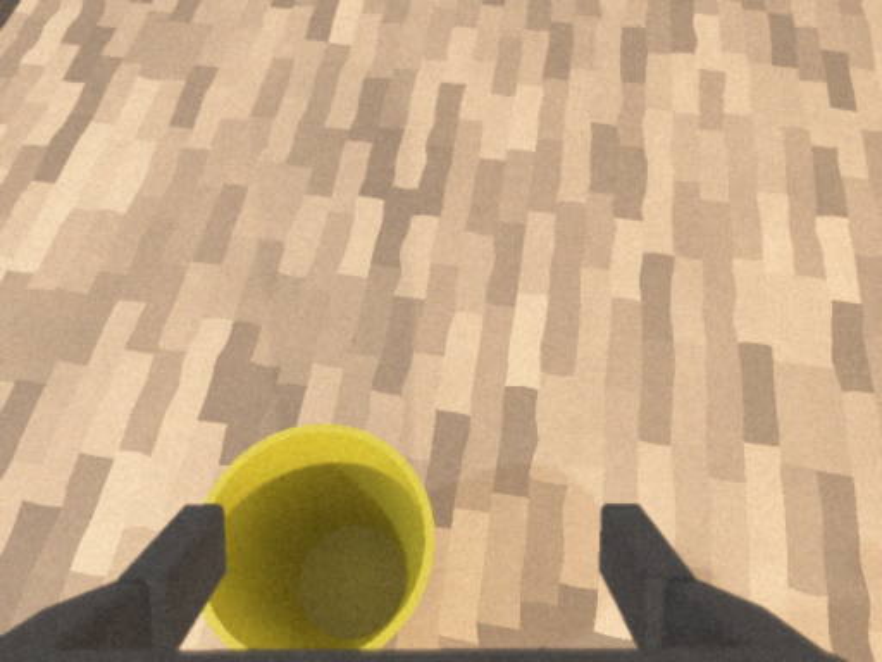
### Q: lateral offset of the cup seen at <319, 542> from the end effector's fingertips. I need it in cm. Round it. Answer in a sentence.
The side-to-side move that centers the gripper on the cup seen at <319, 542> is 5 cm left.

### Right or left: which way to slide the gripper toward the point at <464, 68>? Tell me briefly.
Measured against the claw, the point at <464, 68> lies right.

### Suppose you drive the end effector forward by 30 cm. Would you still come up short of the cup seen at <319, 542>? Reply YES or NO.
NO

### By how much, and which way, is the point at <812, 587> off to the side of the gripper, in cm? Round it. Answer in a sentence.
The horizontal offset in the image from the tool tip to the point at <812, 587> is 18 cm right.

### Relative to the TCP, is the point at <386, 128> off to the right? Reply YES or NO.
NO

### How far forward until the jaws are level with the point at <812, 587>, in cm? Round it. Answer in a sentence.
In the gripper's forward direction, the gap from the tips to the point at <812, 587> measures 15 cm.

